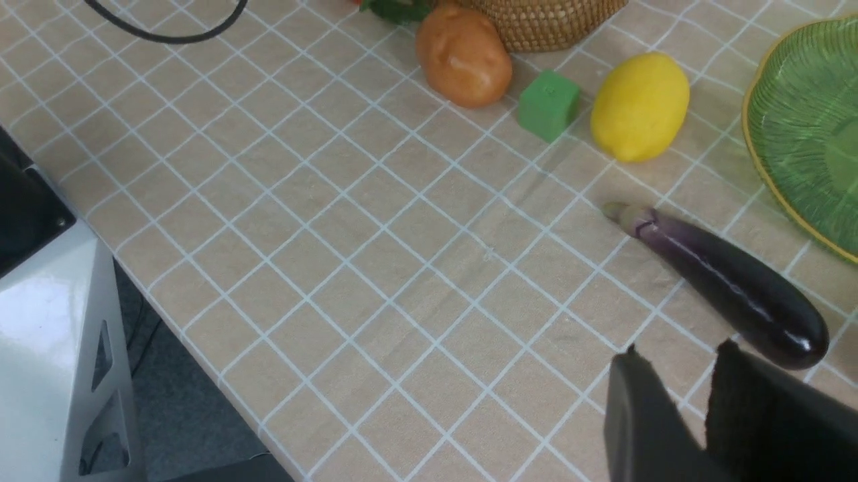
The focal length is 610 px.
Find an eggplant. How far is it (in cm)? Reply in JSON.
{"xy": [764, 306], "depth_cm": 38.2}
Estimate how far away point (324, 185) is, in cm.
49.2
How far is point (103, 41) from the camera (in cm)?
59.1
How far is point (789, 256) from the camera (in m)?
0.431
